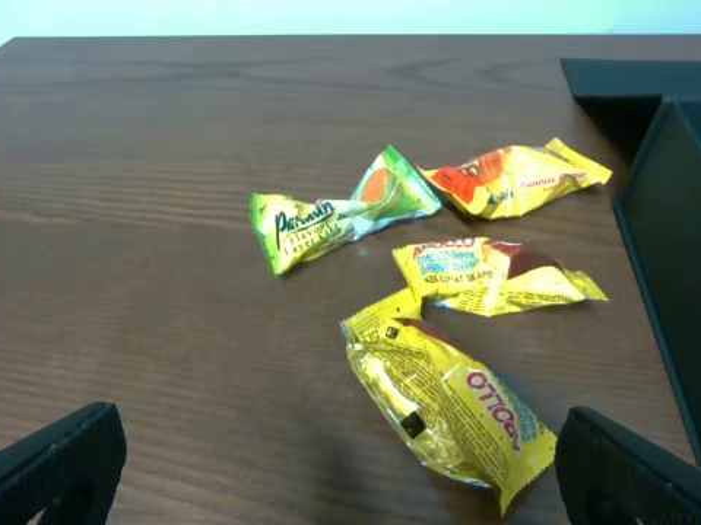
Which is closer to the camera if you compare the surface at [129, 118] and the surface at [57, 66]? the surface at [129, 118]
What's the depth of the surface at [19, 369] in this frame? roughly 26.1 centimeters
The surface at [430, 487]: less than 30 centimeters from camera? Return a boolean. true
